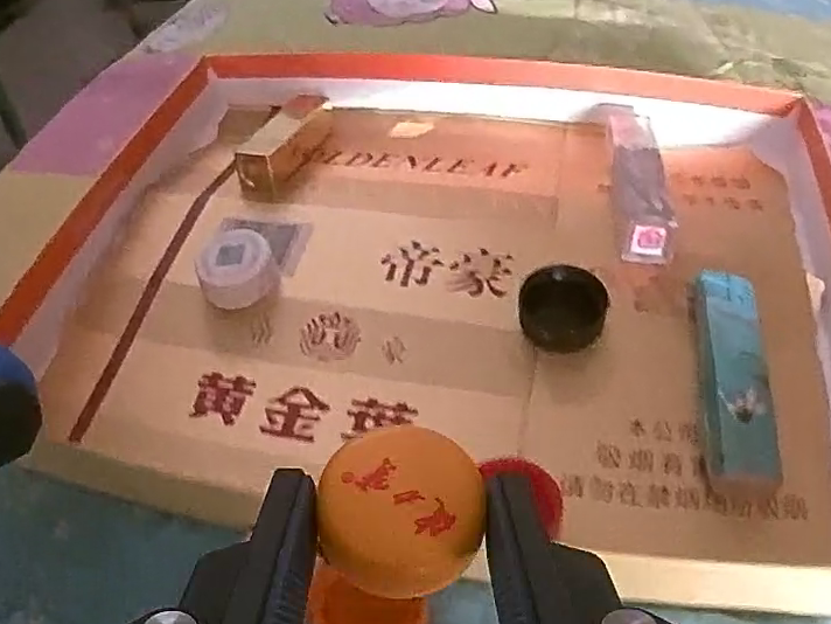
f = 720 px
Out of the orange cap at pixel (403, 497) and the white cap at pixel (241, 276), the one further from the camera is the white cap.
Measured point to point, the teal lighter at pixel (733, 371) and the white cap at pixel (241, 276) are 0.171 m apart.
The white cap at pixel (241, 276) is roughly 0.029 m across.
